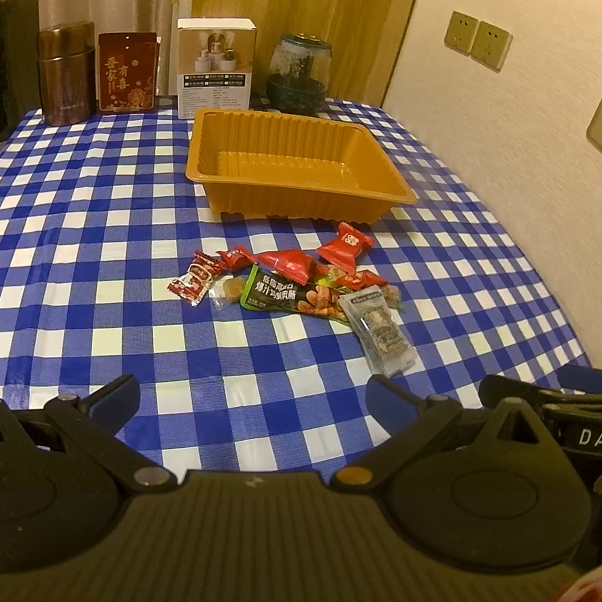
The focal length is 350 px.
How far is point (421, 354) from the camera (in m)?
0.32
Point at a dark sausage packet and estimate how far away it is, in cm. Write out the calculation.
Pixel: (266, 291)
Opposite edges: (245, 285), (344, 314)
Size in pixels = √((344 - 245)² + (314 - 285)²) = 103 px
True size ≈ 9.9 cm
Distance = focal length × true size / size in pixels = 350 × 9.9 / 103 = 33.6 cm
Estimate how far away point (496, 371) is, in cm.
31.1
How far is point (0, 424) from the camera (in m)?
0.07
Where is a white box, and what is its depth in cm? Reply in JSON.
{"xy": [215, 49], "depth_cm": 48.5}
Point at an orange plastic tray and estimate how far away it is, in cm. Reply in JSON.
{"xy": [258, 164], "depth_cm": 50.0}
